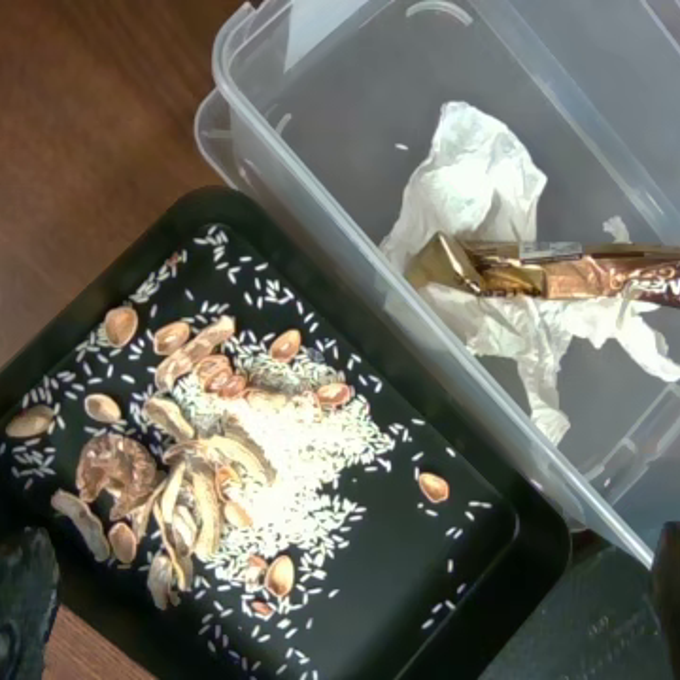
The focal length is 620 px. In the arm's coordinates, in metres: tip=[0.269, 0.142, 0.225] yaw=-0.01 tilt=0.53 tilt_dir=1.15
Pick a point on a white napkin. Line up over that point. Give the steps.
White napkin: at (475, 187)
Where the gripper would land: (257, 415)
Error right in the image: about 0.113 m
Error up in the image: about 0.123 m
Image right, in the arm's axes = (cos(yaw), sin(yaw)) = (cos(-0.01), sin(-0.01)) = (1.000, -0.010)
Image up, in the arm's axes = (-sin(yaw), cos(yaw)) = (0.010, 1.000)
Move = error right * image right + error up * image up = 0.113 * (1.000, -0.010) + 0.123 * (0.010, 1.000) = (0.114, 0.122) m
Target = tip + move = (0.269, 0.142) + (0.114, 0.122) = (0.383, 0.264) m
Length of the move = sqrt(0.114^2 + 0.122^2) = 0.167 m
Lined up before moving (within 0.02 m)? 0.167 >= 0.02, so no
